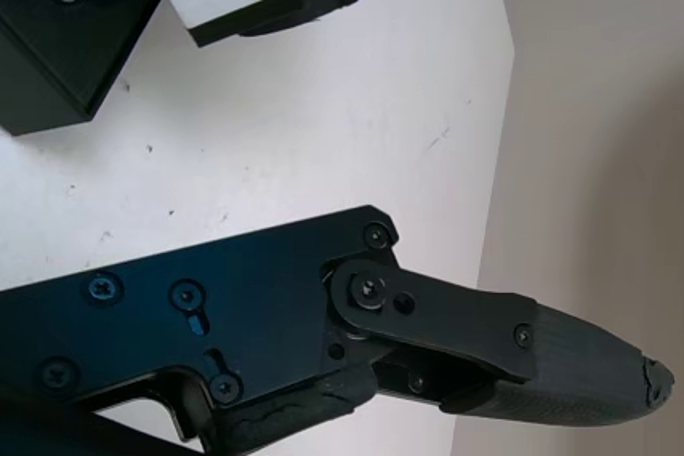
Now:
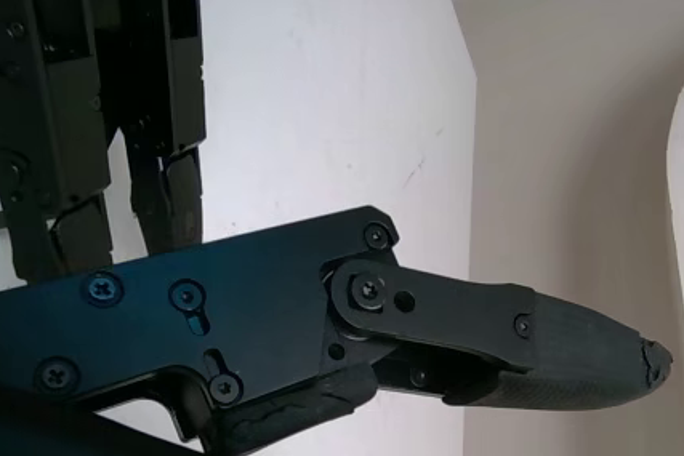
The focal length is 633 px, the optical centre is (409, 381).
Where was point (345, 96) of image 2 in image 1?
[374, 57]
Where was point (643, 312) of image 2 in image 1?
[653, 309]
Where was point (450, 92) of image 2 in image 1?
[485, 66]
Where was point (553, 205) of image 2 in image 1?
[577, 192]
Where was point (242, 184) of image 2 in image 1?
[259, 131]
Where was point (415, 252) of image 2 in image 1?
[429, 221]
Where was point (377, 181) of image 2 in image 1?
[398, 146]
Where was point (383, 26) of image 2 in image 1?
out of view
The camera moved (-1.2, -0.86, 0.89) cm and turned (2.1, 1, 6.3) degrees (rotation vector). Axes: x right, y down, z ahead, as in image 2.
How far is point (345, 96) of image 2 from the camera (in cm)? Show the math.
Same point in image 1: (374, 57)
Lens distortion: small
With the camera's turn undone = (374, 57) rotated by (-2.1, -1, -6.3) degrees = (330, 91)
Shift in x = 330 - 345 = -15 px
Pixels from centre = 330 - 409 = -79 px
Depth = (focal length × move right - pixels from centre × move ahead) / shift = (633 × (-1.2) - (-79) × 0.89) / (-15) = (-759.6 - (-70.31)) / (-15) = -689.29 / (-15) = 46.0 cm
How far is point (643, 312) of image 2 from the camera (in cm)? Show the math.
Same point in image 1: (653, 309)
Lens distortion: small
With the camera's turn undone = (653, 309) rotated by (-2.1, -1, -6.3) degrees = (631, 307)
Shift in x = 631 - 643 = -12 px
Pixels from centre = 631 - 409 = 222 px
Depth = (focal length × move right - pixels from centre × move ahead) / shift = (633 × (-1.2) - 222 × 0.89) / (-12) = (-759.6 - 197.58) / (-12) = -957.18 / (-12) = 79.8 cm
